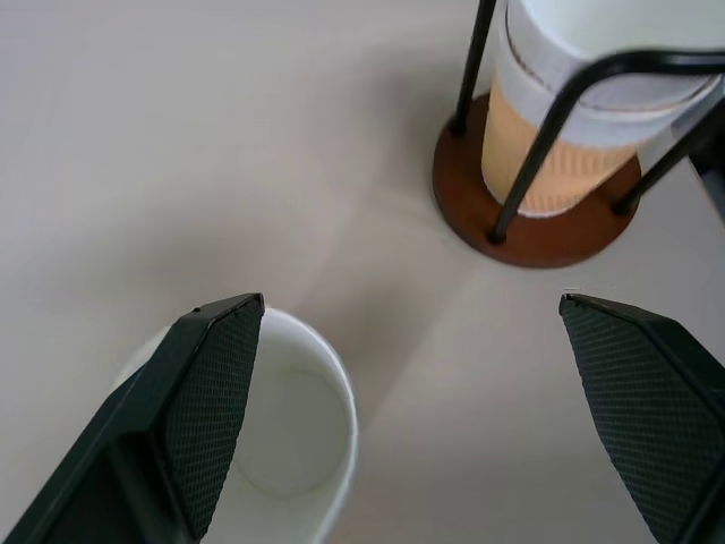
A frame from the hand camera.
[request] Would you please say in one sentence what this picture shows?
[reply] Two dark gripper fingers reach over a pale surface, with a white cup near the left finger and some stacked paper cups in a holder with a round brown base and black rods at the upper right.
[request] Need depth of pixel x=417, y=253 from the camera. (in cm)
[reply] roughly 22.1 cm
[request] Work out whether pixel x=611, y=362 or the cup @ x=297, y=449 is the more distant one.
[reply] the cup @ x=297, y=449
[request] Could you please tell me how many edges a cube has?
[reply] A cube has 12 edges.
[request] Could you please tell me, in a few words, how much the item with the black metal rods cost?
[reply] Sorry, the photo can't show that.
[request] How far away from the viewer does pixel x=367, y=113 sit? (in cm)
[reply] roughly 24.7 cm
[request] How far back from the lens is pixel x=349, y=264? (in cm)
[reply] roughly 22.1 cm
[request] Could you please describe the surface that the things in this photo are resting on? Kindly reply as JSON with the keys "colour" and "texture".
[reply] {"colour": "light grey", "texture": "smooth"}
